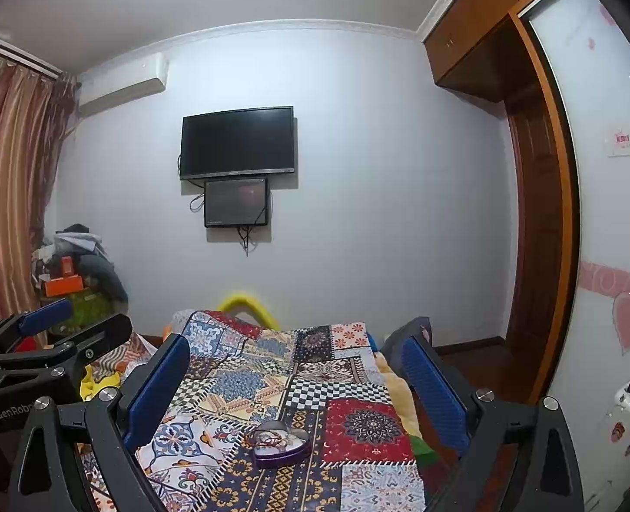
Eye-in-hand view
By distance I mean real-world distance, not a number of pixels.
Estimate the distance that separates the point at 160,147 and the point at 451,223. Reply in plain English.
About 2.06 m, straight-line.
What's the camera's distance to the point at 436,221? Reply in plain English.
Depth: 1.67 m.
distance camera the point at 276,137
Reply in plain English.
Estimated at 1.49 m.
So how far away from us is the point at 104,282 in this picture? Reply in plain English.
Around 1.41 m.
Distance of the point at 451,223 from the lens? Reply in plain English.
I'd estimate 1.68 m.
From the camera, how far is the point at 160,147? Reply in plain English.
1.51 m, roughly.
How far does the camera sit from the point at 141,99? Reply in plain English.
Its depth is about 1.44 m.
